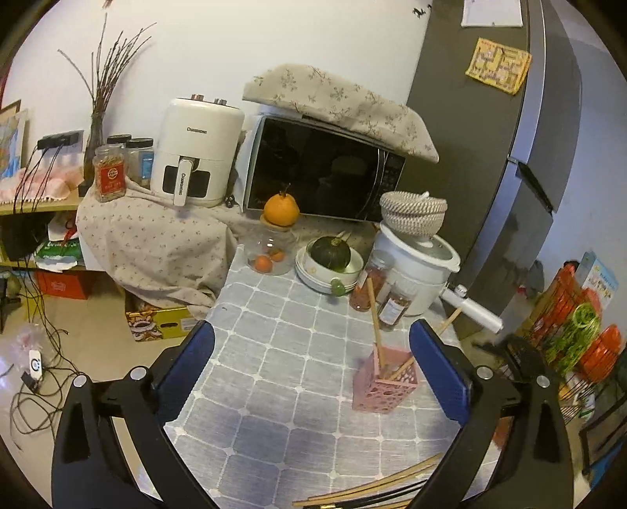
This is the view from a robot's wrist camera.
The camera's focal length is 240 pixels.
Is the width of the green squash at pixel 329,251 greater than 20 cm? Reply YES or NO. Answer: NO.
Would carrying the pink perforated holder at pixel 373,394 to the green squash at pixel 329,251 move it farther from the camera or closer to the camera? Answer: Farther.
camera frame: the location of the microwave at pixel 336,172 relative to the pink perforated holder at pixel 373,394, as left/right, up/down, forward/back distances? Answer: 2.8 cm to the left, 43.9 cm up, 31.6 cm forward.
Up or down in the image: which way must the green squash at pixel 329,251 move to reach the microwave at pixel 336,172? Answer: Up.
